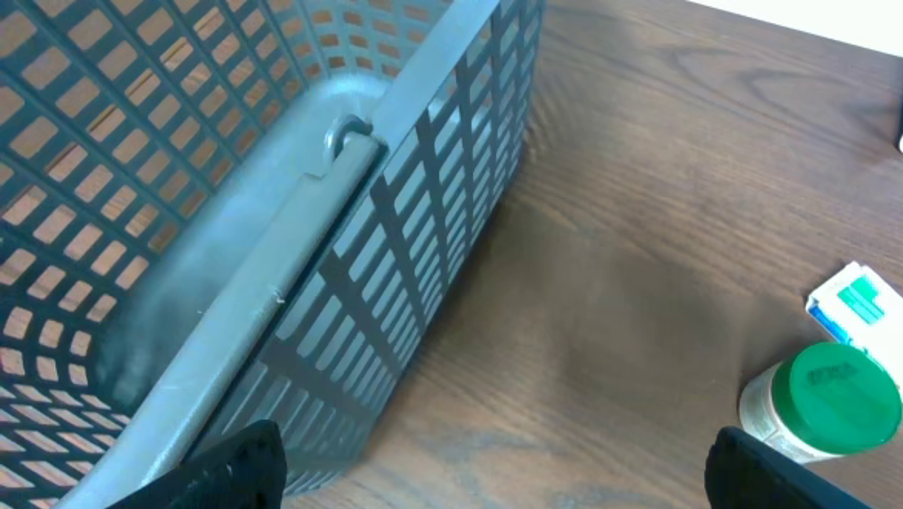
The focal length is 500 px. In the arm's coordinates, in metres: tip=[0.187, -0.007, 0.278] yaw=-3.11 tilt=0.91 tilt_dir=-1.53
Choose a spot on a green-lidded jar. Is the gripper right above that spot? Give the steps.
Green-lidded jar: pixel (820, 406)
Going straight down, the gripper lands at: (500, 505)
Error right in the picture ~ 0.193 m
Error up in the picture ~ 0.052 m
Picture right, in the arm's axes = (cos(yaw), sin(yaw)) = (cos(-3.11), sin(-3.11)) = (-1.000, -0.032)
Picture up, in the arm's axes = (-sin(yaw), cos(yaw)) = (0.032, -1.000)
Move = error right * picture right + error up * picture up = 0.193 * (-1.000, -0.032) + 0.052 * (0.032, -1.000) = (-0.191, -0.058) m
New position = tip + move = (0.187, -0.007) + (-0.191, -0.058) = (-0.004, -0.065) m
Length of the move = sqrt((-0.191)**2 + (-0.058)**2) = 0.200 m
Lined up (within 0.02 m)? 0.200 >= 0.02, so no
